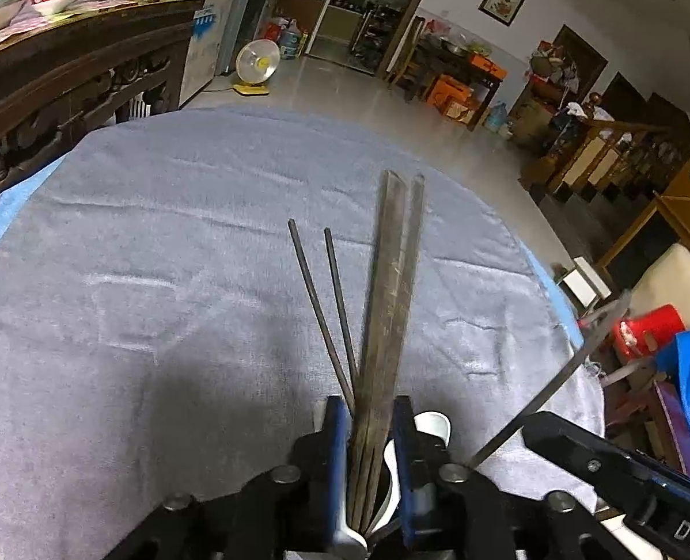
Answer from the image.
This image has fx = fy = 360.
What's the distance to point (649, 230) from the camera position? 198 centimetres
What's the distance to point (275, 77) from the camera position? 285 centimetres
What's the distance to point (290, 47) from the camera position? 344 centimetres
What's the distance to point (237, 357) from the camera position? 28 centimetres
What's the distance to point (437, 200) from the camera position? 61 centimetres
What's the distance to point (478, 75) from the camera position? 339 centimetres
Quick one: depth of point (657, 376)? 107 centimetres
